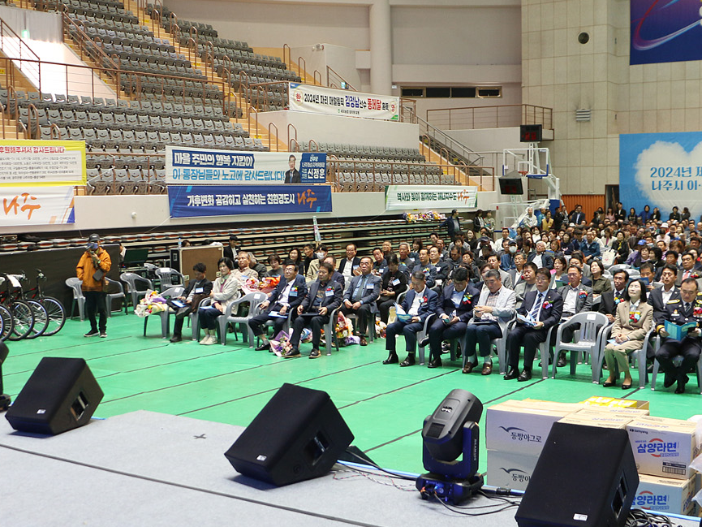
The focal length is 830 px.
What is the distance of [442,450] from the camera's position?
164 inches

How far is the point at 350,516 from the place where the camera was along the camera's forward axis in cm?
402

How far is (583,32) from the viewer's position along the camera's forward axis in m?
27.9

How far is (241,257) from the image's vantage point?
1167 cm

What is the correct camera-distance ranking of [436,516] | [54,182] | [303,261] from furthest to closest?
1. [303,261]
2. [54,182]
3. [436,516]

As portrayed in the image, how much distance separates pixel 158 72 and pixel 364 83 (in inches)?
386

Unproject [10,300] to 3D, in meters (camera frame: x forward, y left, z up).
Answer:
(11.67, 4.96, -0.53)

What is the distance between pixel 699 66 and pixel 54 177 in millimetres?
21751

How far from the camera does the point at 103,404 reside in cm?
727

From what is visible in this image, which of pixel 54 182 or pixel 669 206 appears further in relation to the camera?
pixel 669 206

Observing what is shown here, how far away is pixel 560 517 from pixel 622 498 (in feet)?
1.33

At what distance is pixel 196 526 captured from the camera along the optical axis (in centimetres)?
384

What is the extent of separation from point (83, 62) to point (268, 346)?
1265 cm

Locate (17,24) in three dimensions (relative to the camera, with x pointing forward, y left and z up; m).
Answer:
(19.36, 7.99, 5.73)

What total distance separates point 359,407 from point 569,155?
2269cm

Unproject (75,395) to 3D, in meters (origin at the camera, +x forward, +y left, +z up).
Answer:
(5.52, 1.89, -0.91)

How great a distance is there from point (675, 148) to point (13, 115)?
20039 mm

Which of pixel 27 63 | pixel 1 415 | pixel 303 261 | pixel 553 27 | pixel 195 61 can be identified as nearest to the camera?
pixel 1 415

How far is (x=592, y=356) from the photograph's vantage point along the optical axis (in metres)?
8.82

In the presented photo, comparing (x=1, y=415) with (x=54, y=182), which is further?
(x=54, y=182)

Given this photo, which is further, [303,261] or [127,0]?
[127,0]

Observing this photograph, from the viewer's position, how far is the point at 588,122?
2807 cm

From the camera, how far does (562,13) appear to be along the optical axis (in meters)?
28.2
